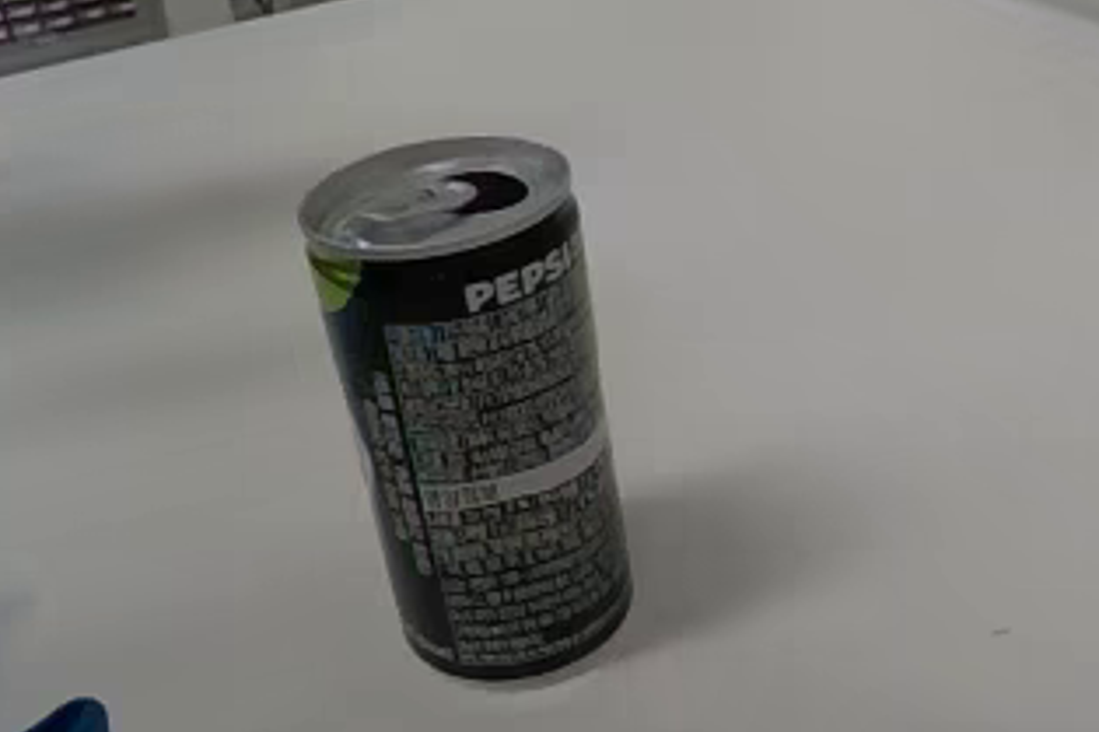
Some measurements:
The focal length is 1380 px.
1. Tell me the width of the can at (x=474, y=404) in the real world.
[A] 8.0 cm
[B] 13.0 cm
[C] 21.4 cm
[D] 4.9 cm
D
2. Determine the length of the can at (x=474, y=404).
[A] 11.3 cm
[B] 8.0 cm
A
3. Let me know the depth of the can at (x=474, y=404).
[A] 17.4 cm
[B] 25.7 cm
B
